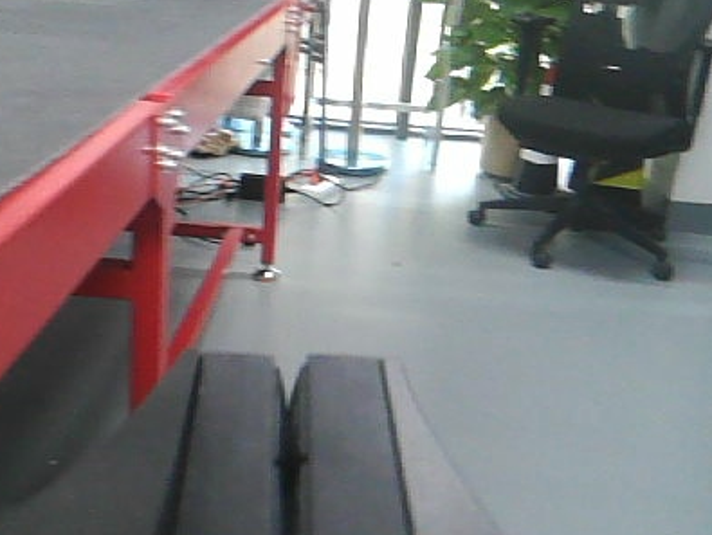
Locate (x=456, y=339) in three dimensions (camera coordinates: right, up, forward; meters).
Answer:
(0.254, -0.180, 2.295)

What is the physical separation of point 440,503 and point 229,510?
22mm

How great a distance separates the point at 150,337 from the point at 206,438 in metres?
0.98

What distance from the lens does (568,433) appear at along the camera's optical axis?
1925 mm

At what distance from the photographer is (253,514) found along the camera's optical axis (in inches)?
3.50

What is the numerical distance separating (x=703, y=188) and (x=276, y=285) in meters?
1.61

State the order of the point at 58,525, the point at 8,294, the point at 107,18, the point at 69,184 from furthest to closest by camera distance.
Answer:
1. the point at 107,18
2. the point at 69,184
3. the point at 8,294
4. the point at 58,525

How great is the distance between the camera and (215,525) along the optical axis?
3.43 inches

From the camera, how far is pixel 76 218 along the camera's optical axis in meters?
0.73

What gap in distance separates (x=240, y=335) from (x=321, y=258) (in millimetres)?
601

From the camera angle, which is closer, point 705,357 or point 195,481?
point 195,481

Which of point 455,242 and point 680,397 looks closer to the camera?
point 680,397

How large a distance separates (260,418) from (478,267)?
2.69 meters

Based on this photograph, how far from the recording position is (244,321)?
2280 millimetres

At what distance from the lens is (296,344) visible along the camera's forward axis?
218.0 centimetres

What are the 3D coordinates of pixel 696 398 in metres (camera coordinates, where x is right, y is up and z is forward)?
(0.767, -0.295, 2.124)

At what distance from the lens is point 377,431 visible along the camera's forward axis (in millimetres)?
106

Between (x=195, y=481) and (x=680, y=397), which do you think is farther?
(x=680, y=397)

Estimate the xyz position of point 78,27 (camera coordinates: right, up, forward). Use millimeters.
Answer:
(-473, 411, 1466)

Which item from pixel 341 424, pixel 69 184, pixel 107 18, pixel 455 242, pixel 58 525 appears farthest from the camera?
pixel 455 242

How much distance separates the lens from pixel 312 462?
9.7 centimetres

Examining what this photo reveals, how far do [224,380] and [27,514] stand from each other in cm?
3.5

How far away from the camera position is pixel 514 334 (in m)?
2.35
